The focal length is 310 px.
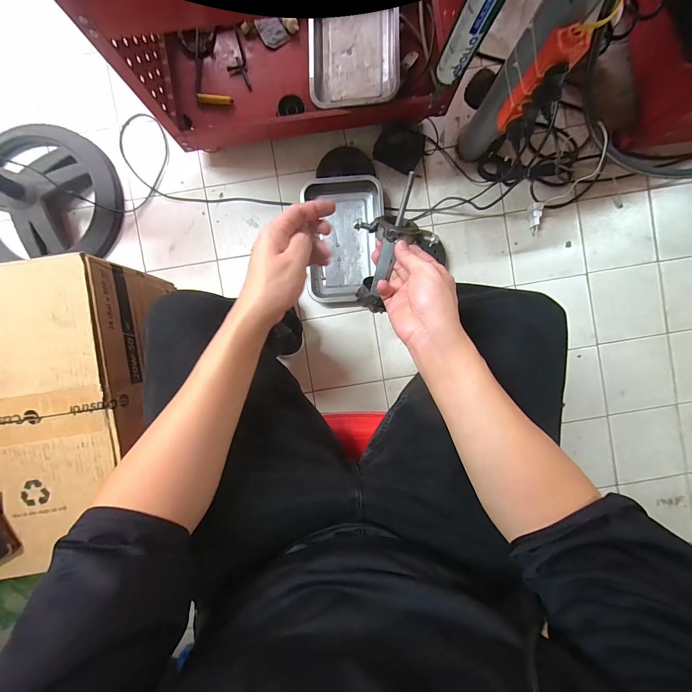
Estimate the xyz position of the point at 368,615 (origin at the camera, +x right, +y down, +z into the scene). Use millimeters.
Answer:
(18, 209, 243)

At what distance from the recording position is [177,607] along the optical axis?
24.9 cm

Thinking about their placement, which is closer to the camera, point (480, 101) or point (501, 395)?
point (501, 395)

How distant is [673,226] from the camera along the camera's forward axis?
2.940 ft

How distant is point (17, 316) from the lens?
402 millimetres

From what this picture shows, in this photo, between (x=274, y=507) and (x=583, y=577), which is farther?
(x=274, y=507)

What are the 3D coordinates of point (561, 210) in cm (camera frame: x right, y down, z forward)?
(60.2, -38.1, 87.6)

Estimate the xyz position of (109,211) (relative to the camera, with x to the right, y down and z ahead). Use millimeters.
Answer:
(-649, -370, 858)

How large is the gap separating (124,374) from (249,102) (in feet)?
2.518

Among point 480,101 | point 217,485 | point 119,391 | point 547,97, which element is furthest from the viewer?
point 480,101

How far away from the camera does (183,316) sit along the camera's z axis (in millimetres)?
381

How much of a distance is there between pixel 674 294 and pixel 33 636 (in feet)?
4.444

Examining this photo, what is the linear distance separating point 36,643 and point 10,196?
41.08 inches

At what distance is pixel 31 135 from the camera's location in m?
0.842

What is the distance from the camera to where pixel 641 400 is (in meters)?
0.885

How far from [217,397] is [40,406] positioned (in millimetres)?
308

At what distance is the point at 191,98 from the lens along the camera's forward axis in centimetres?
79.3

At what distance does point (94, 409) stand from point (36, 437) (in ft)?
0.298

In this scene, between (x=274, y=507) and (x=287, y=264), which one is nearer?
(x=287, y=264)

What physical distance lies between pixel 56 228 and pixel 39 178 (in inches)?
4.67

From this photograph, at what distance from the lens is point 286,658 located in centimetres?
18.9

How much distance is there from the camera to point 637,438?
2.941ft

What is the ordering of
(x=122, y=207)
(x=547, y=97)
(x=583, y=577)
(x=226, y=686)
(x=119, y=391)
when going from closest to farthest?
(x=226, y=686) < (x=583, y=577) < (x=119, y=391) < (x=547, y=97) < (x=122, y=207)
